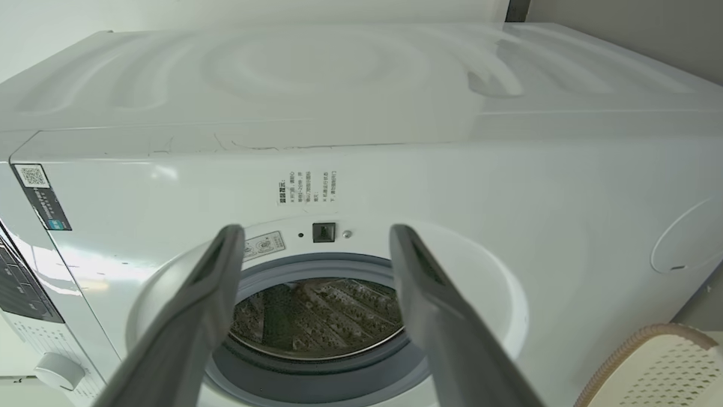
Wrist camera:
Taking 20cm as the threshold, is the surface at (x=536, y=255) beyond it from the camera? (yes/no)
yes
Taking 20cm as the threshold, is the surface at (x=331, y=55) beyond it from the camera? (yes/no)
yes
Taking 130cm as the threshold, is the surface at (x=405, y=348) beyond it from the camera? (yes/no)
no
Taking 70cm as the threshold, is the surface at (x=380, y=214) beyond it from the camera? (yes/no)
no
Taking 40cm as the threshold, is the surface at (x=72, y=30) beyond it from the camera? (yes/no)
yes
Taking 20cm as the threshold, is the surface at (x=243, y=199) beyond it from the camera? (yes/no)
yes
